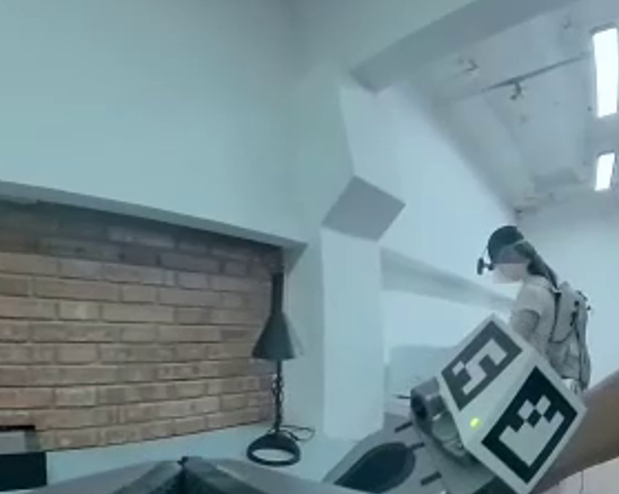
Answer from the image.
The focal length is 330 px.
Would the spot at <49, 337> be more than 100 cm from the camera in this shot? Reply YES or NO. NO
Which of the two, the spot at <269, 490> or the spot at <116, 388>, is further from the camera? The more distant is the spot at <116, 388>.
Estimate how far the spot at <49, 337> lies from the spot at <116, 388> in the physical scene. Just about 23.7 cm.
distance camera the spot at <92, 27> About 76.4 cm from the camera.
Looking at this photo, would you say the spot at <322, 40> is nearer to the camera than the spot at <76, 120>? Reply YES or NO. NO
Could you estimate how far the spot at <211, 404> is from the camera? Looks like 97.8 cm.
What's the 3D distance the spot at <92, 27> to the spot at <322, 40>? It's about 101.5 cm.
